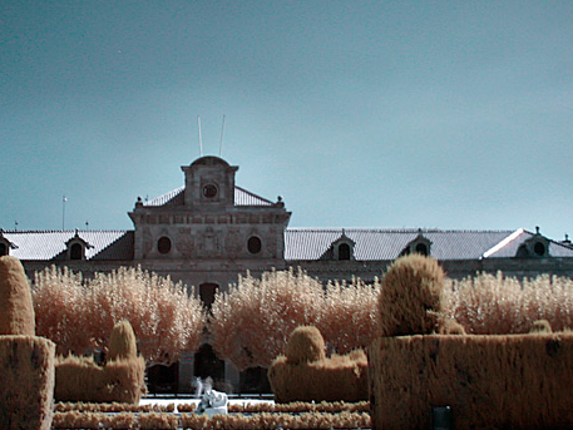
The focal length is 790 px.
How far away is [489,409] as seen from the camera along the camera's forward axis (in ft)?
52.7

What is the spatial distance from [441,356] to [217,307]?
1151 inches

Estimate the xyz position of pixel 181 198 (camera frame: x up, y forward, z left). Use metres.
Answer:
(1.08, 51.37, 6.97)

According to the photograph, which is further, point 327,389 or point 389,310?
point 327,389

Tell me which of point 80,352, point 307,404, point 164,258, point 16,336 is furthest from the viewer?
point 164,258

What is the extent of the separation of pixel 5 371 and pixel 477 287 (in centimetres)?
2862

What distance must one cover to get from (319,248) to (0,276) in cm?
3935

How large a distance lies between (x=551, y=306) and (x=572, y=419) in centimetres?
2322

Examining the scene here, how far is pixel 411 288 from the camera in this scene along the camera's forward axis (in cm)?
1676

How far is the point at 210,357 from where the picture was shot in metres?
47.9

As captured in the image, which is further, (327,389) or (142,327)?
(142,327)

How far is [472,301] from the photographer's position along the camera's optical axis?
39.2 meters

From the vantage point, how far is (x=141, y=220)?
50098mm

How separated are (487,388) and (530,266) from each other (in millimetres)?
38705

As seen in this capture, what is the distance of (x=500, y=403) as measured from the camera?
1611 cm

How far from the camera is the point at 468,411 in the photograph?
52.6ft

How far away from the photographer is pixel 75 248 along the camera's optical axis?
51820 mm

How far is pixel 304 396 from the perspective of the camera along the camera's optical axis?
1048 inches

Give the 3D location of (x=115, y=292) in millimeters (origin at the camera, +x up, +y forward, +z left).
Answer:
(-3893, 38791, 8543)

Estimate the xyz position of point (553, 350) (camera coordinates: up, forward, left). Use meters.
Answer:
(-2.71, 16.46, -5.32)

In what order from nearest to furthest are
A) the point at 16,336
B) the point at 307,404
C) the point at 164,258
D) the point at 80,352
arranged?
the point at 16,336 → the point at 307,404 → the point at 80,352 → the point at 164,258

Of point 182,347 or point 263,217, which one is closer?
point 182,347

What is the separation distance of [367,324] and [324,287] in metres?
12.7
